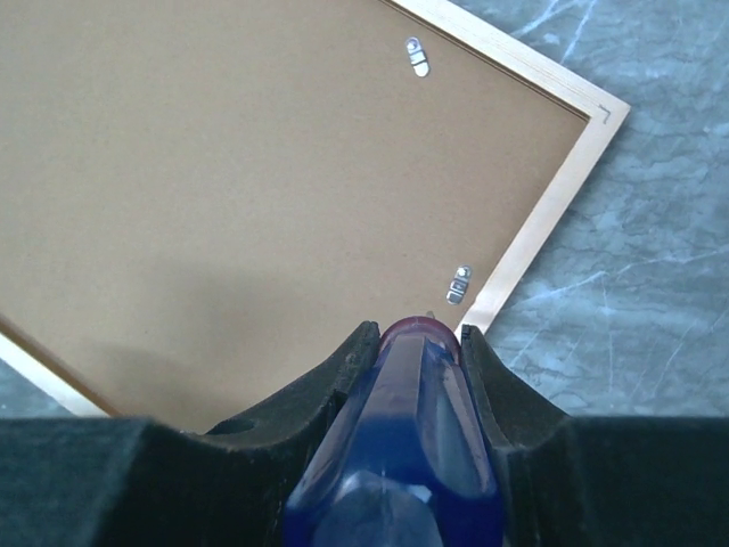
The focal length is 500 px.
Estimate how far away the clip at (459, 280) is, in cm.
28.0
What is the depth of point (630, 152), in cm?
27.2
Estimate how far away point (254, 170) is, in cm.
29.7
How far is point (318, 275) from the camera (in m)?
0.29
